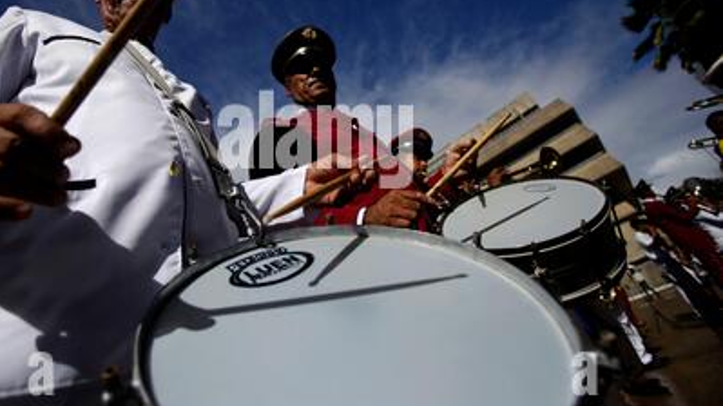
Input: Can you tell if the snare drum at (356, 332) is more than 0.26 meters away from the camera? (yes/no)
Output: yes
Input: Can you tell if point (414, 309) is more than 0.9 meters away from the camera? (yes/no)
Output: no
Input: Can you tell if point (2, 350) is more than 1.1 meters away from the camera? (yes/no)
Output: no
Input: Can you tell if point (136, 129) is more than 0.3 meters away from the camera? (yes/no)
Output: yes
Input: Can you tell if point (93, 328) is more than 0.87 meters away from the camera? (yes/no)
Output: no
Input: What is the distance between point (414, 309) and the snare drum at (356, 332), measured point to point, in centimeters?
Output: 6.3
